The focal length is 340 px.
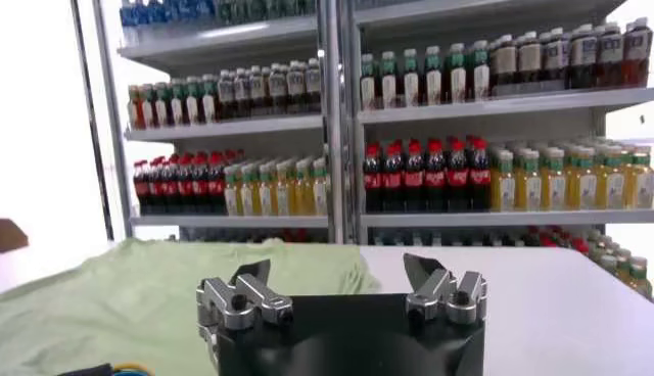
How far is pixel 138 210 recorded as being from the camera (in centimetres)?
143.8

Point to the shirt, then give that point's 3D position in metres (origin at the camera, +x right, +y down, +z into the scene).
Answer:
(154, 290), at (-0.273, 0.157, 0.516)

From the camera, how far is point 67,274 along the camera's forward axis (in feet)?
1.975

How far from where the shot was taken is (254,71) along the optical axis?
4.108 ft

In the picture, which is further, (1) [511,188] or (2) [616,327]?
(1) [511,188]

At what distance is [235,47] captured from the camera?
1335mm

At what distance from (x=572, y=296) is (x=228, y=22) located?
1355 millimetres

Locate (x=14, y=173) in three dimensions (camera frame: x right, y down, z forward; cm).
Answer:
(-224.1, -11.5, 235.5)

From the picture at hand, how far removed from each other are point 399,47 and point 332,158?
0.618 metres

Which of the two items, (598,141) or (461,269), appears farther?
(598,141)

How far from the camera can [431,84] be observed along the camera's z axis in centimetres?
110.9

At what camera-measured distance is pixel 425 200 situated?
115.0cm

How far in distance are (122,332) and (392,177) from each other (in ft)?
2.974

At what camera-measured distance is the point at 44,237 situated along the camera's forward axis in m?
2.387

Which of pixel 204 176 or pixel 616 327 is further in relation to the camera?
pixel 204 176

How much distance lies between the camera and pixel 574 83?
40.32 inches

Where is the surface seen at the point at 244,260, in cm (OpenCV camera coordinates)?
(-16.3, 13.4, 63.5)

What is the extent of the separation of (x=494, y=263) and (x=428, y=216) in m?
0.571
